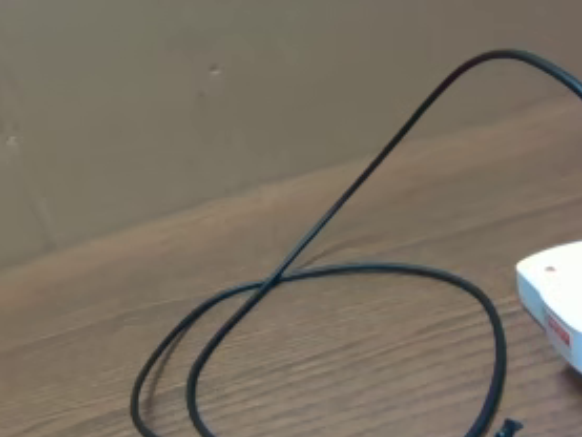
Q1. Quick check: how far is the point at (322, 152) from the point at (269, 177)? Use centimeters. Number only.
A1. 5.3

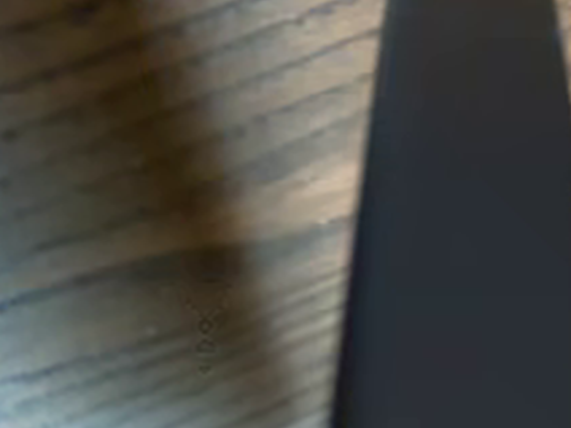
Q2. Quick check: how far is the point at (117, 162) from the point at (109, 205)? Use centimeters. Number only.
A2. 0.7

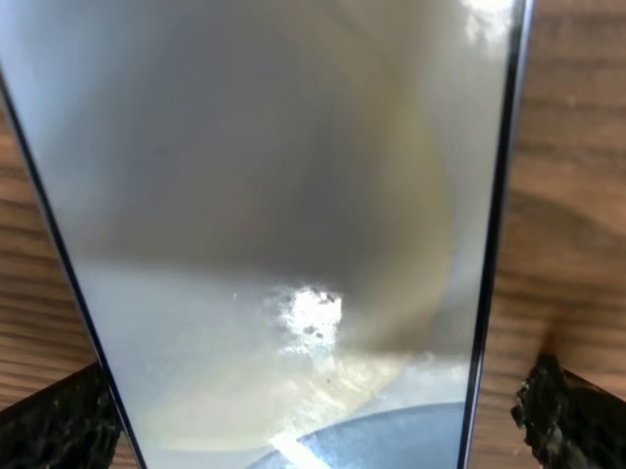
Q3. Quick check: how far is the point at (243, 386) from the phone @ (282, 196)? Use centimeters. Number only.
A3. 4.7

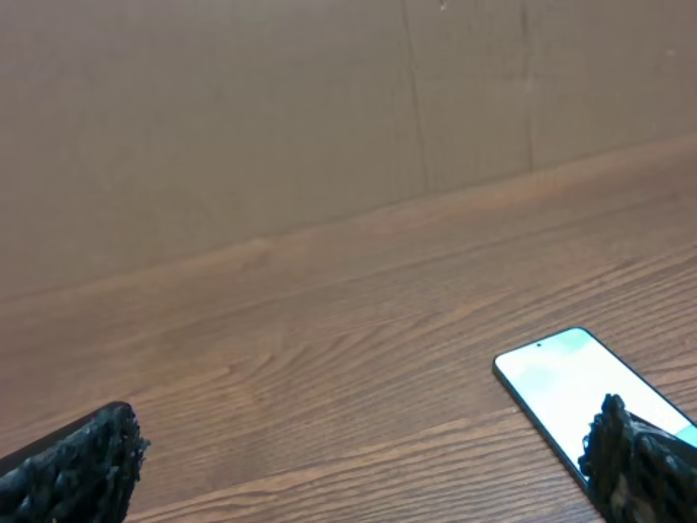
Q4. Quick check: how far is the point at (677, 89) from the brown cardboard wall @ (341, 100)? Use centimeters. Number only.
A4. 45.9

